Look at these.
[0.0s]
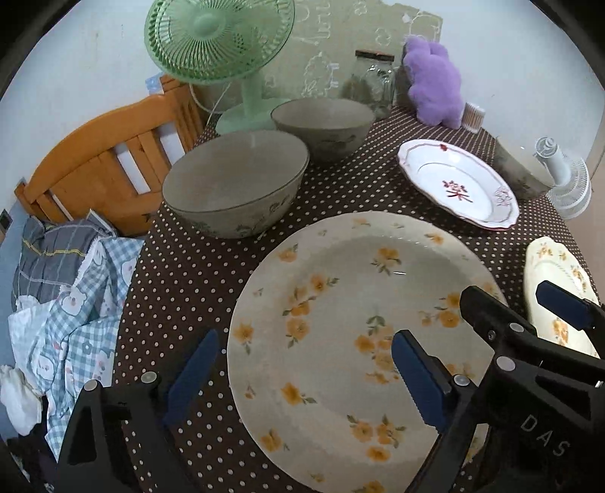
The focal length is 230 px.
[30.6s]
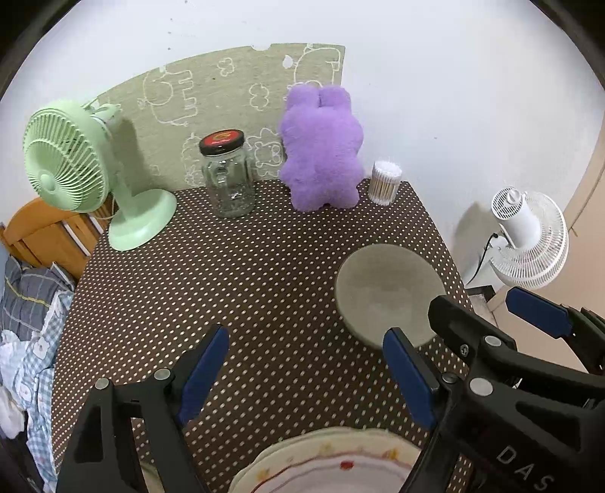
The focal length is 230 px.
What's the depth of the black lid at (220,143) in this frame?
About 28.5 cm.
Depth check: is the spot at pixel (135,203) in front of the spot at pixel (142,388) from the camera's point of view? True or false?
False.
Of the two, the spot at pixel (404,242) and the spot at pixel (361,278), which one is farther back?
The spot at pixel (404,242).
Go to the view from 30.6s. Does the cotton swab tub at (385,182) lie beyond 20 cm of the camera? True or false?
True.
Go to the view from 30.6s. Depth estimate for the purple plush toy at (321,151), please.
About 32.7 cm.
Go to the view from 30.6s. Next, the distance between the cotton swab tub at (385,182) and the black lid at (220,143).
About 27.8 cm.
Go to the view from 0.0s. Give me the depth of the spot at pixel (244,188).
About 21.1 cm.
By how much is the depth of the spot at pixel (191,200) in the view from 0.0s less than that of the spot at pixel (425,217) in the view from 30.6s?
22.2 cm.
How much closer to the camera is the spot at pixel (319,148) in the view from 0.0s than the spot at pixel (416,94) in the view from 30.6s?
9.5 cm.
